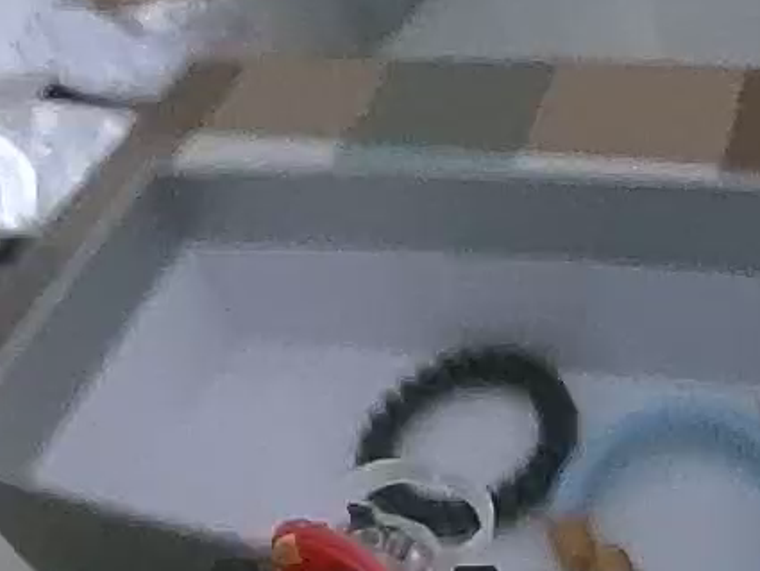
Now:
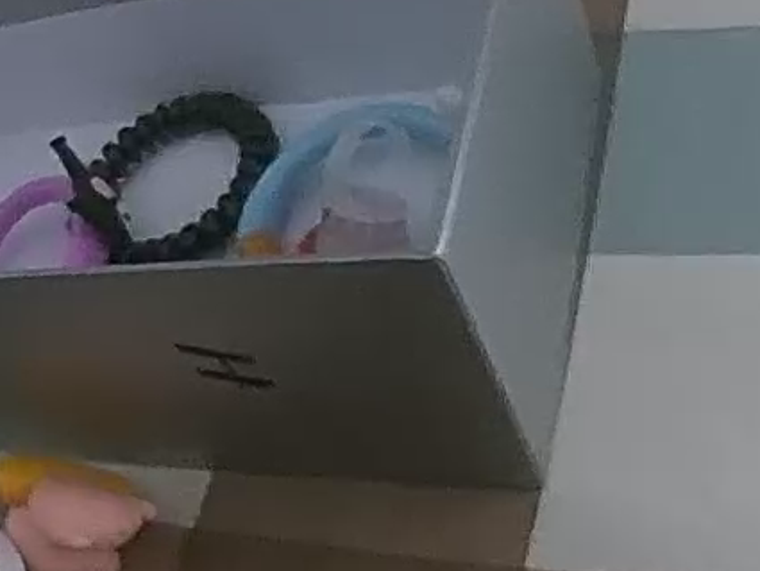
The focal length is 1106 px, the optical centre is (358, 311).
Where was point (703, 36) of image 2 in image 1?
out of view
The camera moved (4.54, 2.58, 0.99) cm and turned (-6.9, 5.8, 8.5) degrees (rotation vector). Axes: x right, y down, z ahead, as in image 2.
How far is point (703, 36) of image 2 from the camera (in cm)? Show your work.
Match in image 1: out of view, so can't triangulate
Depth by eye ≈ 22.7 cm
